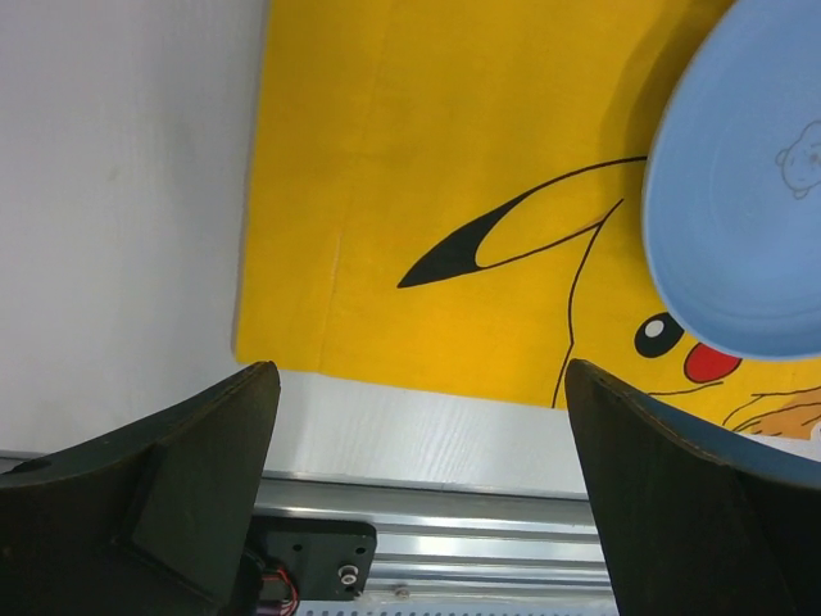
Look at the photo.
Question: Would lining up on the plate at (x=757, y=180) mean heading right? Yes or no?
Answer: yes

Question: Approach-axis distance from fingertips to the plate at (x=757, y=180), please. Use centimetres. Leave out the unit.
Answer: 11.7

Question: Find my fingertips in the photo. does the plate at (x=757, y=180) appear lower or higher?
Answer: higher

